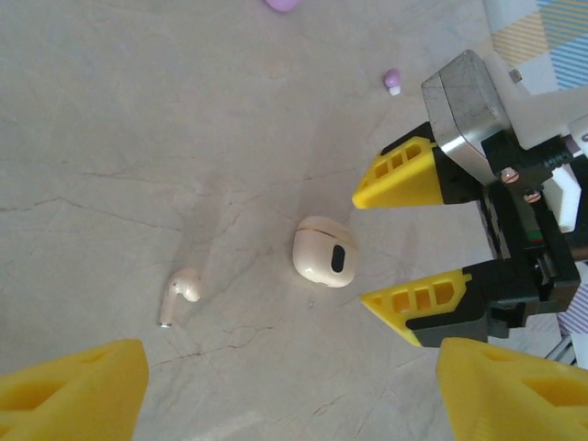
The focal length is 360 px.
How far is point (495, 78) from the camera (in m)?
0.132
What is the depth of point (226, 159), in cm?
22.9
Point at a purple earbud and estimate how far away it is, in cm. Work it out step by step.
Location: (392, 81)
Edge pixels: (391, 69), (393, 96)
Size in pixels = sqrt((393 - 391)^2 + (96 - 69)^2) = 27 px
Physical size: about 2.7 cm
Distance = focal length * physical size / size in pixels = 360 * 2.7 / 27 = 36.0 cm
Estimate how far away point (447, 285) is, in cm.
17.5
